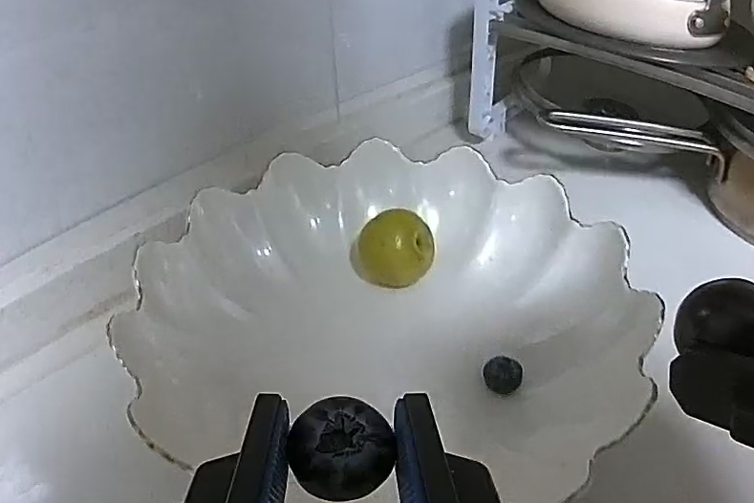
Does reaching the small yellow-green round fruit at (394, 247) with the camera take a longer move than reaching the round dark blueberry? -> yes
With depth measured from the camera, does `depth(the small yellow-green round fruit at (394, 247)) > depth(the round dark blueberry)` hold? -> yes
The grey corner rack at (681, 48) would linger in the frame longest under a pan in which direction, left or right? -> right
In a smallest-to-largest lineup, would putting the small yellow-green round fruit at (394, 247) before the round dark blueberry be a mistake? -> yes
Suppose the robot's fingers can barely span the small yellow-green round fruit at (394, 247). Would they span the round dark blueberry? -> yes
